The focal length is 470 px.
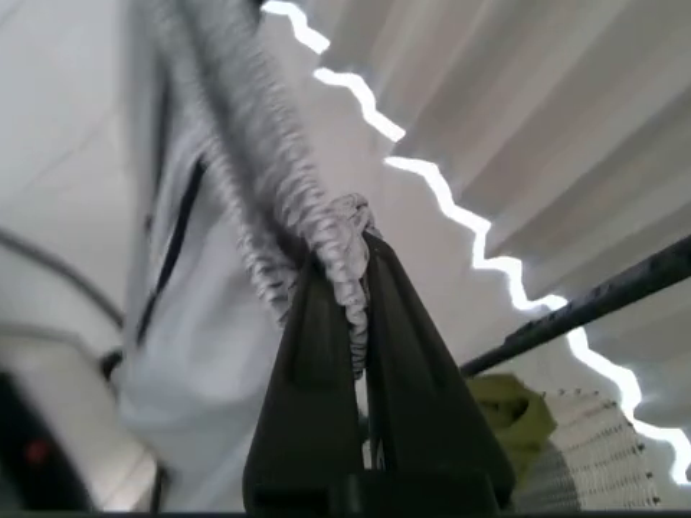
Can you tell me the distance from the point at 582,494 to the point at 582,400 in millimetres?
178

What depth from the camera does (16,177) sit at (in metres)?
1.035

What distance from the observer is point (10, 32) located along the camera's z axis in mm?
1248

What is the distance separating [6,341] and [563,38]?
124.9 centimetres

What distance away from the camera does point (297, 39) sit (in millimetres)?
1641

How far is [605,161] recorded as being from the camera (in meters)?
1.117

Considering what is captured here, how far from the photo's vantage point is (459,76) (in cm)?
128.0

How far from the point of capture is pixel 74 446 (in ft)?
2.005

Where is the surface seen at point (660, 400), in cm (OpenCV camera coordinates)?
(82.5, 37.3, 127.5)

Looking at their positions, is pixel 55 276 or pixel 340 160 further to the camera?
pixel 340 160

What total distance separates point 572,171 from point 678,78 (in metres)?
0.280

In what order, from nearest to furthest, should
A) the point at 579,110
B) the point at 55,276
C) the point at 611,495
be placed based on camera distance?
1. the point at 611,495
2. the point at 55,276
3. the point at 579,110

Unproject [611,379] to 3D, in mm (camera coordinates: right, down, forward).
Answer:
(747, 339, 1361)

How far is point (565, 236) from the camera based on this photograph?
1274mm

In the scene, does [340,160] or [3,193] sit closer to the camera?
[3,193]

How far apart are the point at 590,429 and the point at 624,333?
613mm

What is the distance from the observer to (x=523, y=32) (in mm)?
1133

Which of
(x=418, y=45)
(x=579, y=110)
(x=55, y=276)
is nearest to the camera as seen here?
(x=55, y=276)

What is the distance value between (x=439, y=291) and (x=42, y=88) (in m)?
1.226

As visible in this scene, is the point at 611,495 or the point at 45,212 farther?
the point at 45,212

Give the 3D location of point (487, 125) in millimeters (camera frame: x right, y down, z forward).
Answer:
(384, -365, 1298)

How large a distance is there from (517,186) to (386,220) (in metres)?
0.370

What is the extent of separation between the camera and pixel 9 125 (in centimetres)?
109.7
